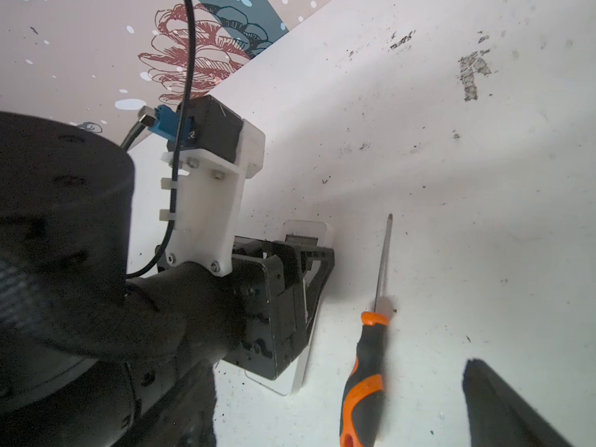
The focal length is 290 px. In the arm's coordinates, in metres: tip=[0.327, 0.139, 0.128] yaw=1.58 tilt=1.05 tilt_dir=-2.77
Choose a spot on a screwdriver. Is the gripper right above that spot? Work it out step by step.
Screwdriver: at (361, 411)
Spot straight below the gripper: (436, 370)
Error right in the image ≈ -0.043 m
Error up in the image ≈ -0.021 m
Image right, in the arm's axes = (cos(yaw), sin(yaw)) = (cos(1.58), sin(1.58)) = (-0.009, 1.000)
Image up, in the arm's axes = (-sin(yaw), cos(yaw)) = (-1.000, -0.009)
Move = error right × image right + error up × image up = -0.043 × (-0.009, 1.000) + (-0.021) × (-1.000, -0.009) = (0.021, -0.043) m
New position = tip + move = (0.327, 0.139) + (0.021, -0.043) = (0.348, 0.096) m
Distance to move = √(0.021² + (-0.043)²) = 0.048 m
Lined up (within 0.02 m)? 0.048 ≥ 0.02, so no
